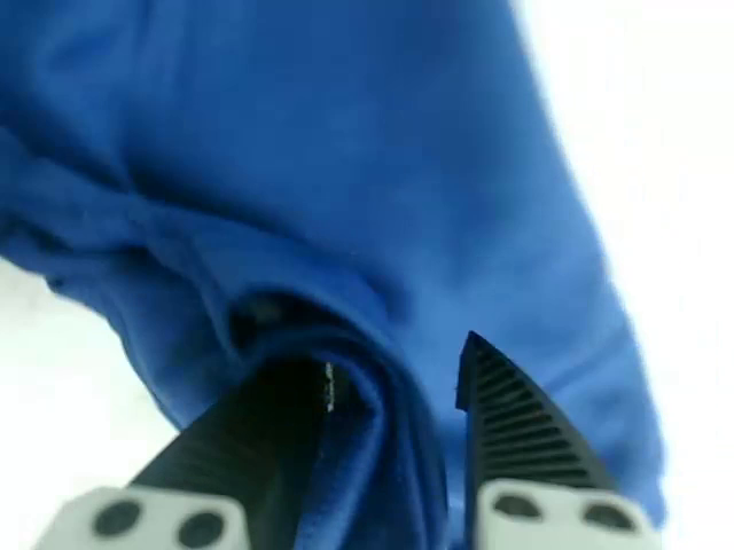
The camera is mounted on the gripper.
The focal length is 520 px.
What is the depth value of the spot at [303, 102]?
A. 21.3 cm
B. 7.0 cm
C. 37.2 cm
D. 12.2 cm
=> D
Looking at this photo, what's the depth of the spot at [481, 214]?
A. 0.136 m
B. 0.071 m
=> A
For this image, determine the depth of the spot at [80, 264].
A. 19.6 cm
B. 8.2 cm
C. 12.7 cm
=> C
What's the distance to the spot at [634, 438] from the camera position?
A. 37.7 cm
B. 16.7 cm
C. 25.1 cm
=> B
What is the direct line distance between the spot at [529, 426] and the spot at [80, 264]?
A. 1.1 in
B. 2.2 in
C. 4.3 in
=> C
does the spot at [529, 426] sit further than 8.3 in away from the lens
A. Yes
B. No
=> B
